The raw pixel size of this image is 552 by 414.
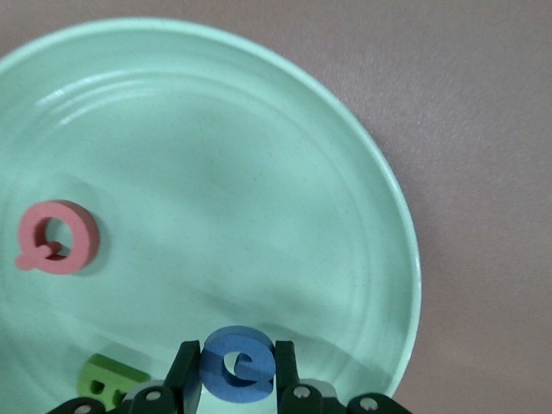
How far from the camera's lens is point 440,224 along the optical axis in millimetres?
160

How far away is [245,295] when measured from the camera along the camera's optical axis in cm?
16.5

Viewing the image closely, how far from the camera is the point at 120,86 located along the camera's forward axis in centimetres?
14.8

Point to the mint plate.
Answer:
(340,180)

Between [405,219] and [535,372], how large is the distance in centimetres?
10.6

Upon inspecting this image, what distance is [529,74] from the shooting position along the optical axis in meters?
0.148

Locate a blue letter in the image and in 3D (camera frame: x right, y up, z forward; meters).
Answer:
[236,361], at (-0.015, -0.059, 0.146)

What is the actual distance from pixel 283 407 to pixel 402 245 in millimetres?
68

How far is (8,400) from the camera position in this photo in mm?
165

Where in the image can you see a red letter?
[59,237]

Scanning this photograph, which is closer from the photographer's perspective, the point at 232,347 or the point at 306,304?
the point at 232,347

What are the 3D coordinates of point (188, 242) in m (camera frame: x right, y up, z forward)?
(-0.037, -0.015, 0.162)

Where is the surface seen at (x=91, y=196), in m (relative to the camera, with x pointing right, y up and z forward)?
(-0.078, 0.004, 0.160)

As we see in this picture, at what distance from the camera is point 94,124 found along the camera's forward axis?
0.153m

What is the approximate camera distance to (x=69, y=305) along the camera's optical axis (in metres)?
0.169

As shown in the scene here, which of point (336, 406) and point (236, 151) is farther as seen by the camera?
point (236, 151)

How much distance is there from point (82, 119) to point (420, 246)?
5.79 inches

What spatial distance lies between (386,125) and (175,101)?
0.083 metres

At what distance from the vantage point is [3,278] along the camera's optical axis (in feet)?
0.543

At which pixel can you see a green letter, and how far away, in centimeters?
[113, 379], 17.0 centimeters

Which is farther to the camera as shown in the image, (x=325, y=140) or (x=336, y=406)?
(x=325, y=140)
